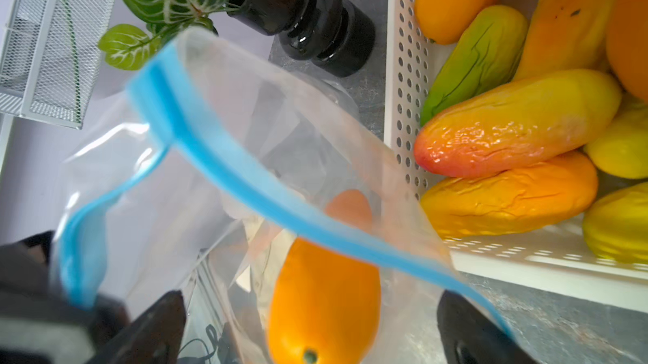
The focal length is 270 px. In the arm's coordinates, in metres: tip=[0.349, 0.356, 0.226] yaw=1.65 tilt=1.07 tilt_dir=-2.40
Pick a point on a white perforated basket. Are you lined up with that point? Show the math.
White perforated basket: pixel (611, 283)
Going straight down, the gripper lands at: (474, 279)
Offset right in the image: about 0.070 m
Offset up in the image: about 0.006 m
Image right, in the arm's axes = (cos(yaw), sin(yaw)) = (cos(1.65), sin(1.65)) = (-0.079, 0.997)
Image up, in the arm's axes = (-sin(yaw), cos(yaw)) = (-0.997, -0.079)
Move = offset right * image right + offset up * image up = 0.070 * (-0.079, 0.997) + 0.006 * (-0.997, -0.079) = (-0.012, 0.069) m
Target = tip + move = (0.349, 0.356) + (-0.012, 0.069) = (0.337, 0.425) m
Length of the move = sqrt((-0.012)^2 + 0.069^2) = 0.070 m
Lined up (within 0.02 m)? 0.070 >= 0.02, so no
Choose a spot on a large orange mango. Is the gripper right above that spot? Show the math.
Large orange mango: pixel (540, 115)
Going straight down, the gripper lands at: (474, 279)
Offset right in the image: about 0.060 m
Offset up in the image: about 0.089 m
Image right, in the arm's axes = (cos(yaw), sin(yaw)) = (cos(1.65), sin(1.65)) = (-0.079, 0.997)
Image up, in the arm's axes = (-sin(yaw), cos(yaw)) = (-0.997, -0.079)
Move = offset right * image right + offset up * image up = 0.060 * (-0.079, 0.997) + 0.089 * (-0.997, -0.079) = (-0.093, 0.053) m
Target = tip + move = (0.349, 0.356) + (-0.093, 0.053) = (0.256, 0.409) m
Length of the move = sqrt((-0.093)^2 + 0.053^2) = 0.107 m
Lined up (within 0.02 m)? 0.107 >= 0.02, so no
